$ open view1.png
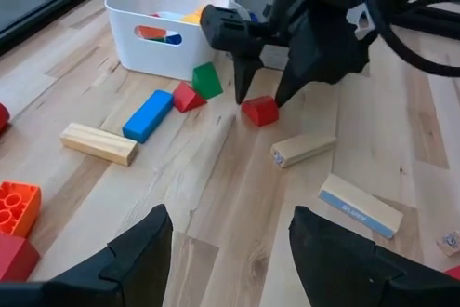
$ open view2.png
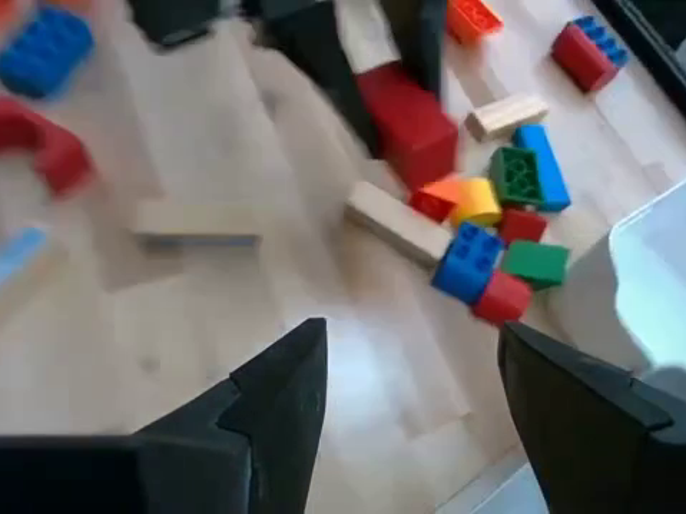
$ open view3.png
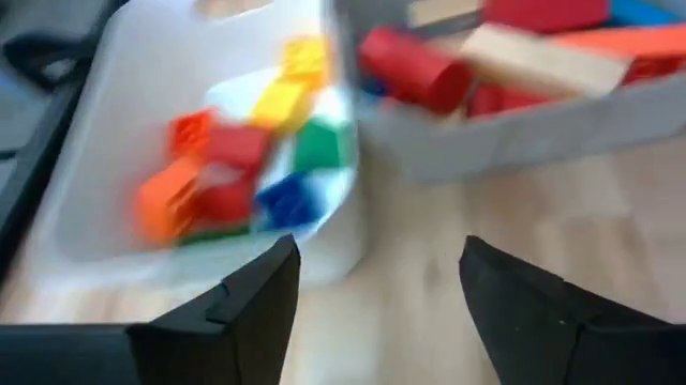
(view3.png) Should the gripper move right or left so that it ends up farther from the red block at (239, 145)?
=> right
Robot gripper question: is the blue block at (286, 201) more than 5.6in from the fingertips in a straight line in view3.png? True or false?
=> False
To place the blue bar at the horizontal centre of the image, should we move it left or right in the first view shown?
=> right
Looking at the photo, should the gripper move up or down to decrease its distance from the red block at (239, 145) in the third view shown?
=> up
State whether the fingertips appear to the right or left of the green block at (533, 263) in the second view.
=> left
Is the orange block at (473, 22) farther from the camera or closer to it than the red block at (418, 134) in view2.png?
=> farther
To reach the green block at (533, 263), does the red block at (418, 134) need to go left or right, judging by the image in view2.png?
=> right
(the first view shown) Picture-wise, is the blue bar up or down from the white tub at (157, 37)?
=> down
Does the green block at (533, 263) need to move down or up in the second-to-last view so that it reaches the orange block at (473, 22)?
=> up
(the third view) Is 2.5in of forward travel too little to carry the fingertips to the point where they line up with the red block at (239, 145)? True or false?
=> True
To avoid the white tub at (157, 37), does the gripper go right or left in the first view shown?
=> right
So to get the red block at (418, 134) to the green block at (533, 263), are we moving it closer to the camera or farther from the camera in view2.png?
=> farther
